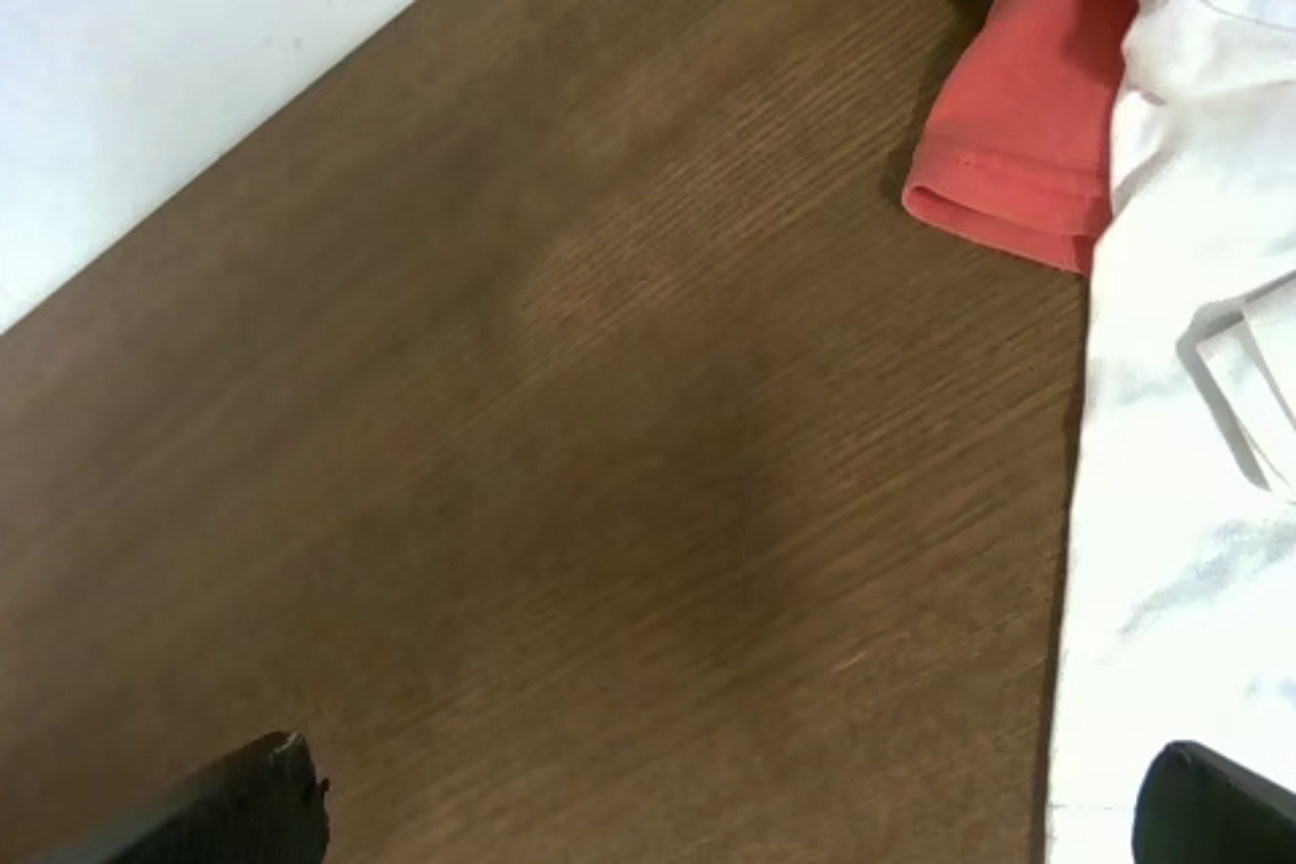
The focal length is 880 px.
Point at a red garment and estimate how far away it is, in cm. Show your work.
Position in the image: (1011, 168)
Endpoints: (950, 78), (1107, 126)
Size in the image = √((1107 − 950)² + (126 − 78)²) = 164 px
True size ≈ 3.8 cm
Depth = focal length × true size ÷ size in the image = 880 × 3.8 ÷ 164 = 20.4 cm
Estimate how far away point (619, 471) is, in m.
0.23
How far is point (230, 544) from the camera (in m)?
0.27
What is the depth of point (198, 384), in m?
0.29
